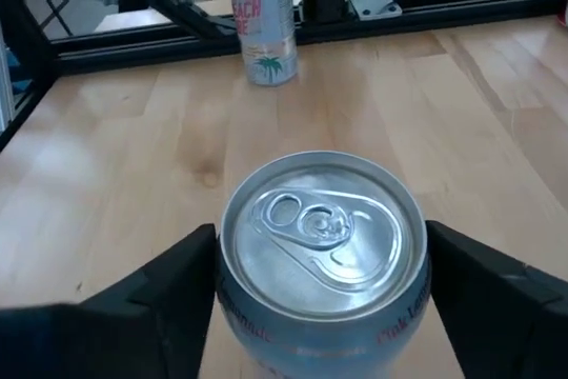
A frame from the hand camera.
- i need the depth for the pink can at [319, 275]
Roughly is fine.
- 0.09 metres
